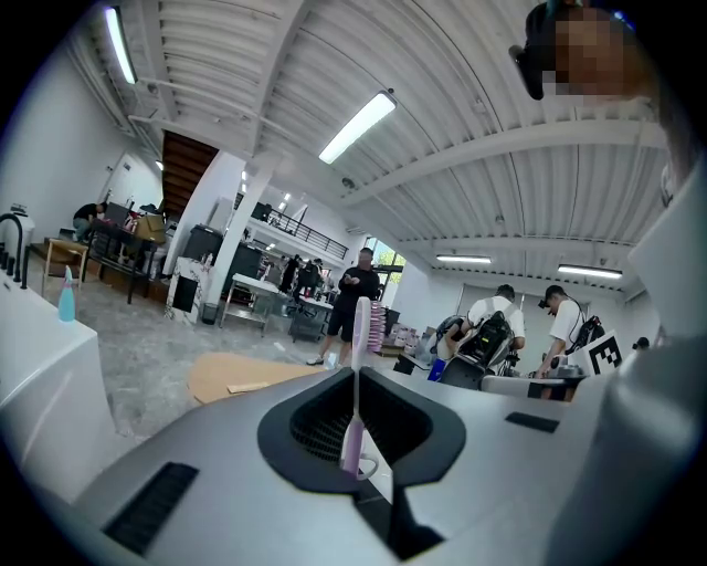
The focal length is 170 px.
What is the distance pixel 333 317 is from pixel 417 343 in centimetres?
330.5

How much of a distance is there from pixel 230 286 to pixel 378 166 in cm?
300.0

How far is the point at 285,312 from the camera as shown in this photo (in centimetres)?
358.6

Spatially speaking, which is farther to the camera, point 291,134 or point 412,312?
point 412,312

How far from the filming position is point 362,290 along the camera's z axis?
6.784 ft

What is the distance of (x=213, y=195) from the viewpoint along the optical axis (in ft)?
8.14

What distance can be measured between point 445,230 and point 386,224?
1.32 meters

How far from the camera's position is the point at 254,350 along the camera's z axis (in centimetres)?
186.2

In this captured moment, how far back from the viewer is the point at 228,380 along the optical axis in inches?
25.13

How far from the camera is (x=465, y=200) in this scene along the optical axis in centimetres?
199.4

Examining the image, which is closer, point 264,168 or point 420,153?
point 420,153

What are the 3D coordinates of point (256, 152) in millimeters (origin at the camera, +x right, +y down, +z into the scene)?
(-1616, -2186, 2118)

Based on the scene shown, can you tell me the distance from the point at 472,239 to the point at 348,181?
96.90 inches

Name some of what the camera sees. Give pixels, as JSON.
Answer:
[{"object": "pink toothbrush", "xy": [359, 343]}]

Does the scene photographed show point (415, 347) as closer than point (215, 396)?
No

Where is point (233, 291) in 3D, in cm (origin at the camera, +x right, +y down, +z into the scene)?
(-204.5, 14.5, 247.6)

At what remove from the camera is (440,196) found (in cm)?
215.4

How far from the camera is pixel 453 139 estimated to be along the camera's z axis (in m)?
1.24
